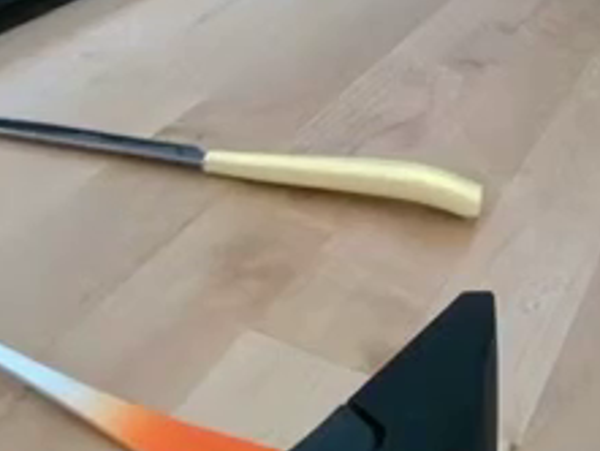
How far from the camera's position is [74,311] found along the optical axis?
30.4 cm

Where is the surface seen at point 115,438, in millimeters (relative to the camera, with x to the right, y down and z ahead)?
(-49, 59, 263)

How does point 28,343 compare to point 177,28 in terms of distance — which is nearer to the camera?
point 28,343

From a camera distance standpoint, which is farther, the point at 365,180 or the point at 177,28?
the point at 177,28

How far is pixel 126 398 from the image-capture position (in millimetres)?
276

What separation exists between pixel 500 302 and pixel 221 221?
10.9 cm

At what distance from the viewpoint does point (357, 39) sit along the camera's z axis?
469 millimetres

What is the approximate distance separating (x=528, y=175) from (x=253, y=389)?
16.2cm

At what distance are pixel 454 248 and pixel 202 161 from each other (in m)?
0.107

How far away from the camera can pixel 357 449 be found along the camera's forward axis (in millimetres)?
69

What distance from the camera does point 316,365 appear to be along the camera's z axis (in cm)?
28.5

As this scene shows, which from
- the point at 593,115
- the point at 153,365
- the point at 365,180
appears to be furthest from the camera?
the point at 593,115

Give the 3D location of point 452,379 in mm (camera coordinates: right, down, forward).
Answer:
(14, 14, 80)

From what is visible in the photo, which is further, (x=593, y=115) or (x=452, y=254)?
(x=593, y=115)

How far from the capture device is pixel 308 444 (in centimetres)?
7.1

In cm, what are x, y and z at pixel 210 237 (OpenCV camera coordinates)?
(-3.1, 0.4, 33.5)

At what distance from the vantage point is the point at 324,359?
0.287 metres

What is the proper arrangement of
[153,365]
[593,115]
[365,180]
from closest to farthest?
[153,365]
[365,180]
[593,115]

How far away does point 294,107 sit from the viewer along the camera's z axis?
0.410 meters

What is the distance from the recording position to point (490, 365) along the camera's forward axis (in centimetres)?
8.8

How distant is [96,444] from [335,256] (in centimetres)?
10.5

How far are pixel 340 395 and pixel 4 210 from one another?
0.148 metres

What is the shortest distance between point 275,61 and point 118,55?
0.074 metres
